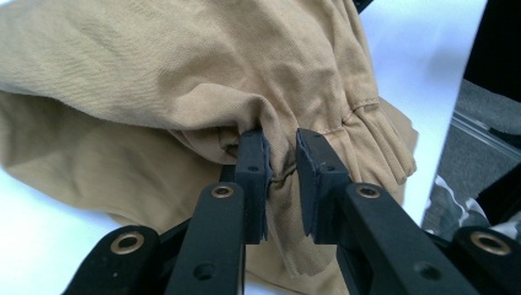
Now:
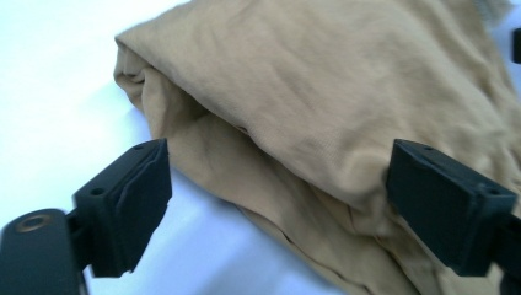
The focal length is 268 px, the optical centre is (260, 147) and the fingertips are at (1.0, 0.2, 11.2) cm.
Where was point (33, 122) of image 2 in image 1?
out of view
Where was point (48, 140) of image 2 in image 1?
out of view
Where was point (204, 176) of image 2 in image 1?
[67, 192]
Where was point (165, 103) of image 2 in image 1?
[8, 125]
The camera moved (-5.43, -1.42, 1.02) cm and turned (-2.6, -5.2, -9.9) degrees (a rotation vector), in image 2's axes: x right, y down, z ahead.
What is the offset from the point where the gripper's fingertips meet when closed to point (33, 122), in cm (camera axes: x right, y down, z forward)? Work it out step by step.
Match in image 1: out of view, so can't triangulate
Estimated depth ~ 13.4 cm
Right of the camera ~ -11.5 cm
Down from the camera ~ -1.3 cm
Offset = (right, down, depth) - fingertips = (-11.5, -1.3, 13.4) - (1.0, 0.2, 11.2) = (-12.5, -1.5, 2.2) cm
Would the fingertips close on that exact spot? no
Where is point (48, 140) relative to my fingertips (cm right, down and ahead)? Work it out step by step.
Match in image 1: out of view, so can't triangulate
Estimated depth ~ 13.2 cm
Right of the camera ~ -10.6 cm
Down from the camera ~ -0.3 cm
Offset = (right, down, depth) - fingertips = (-10.6, -0.3, 13.2) - (1.0, 0.2, 11.2) = (-11.6, -0.5, 2.0) cm
Would the fingertips close on that exact spot? no
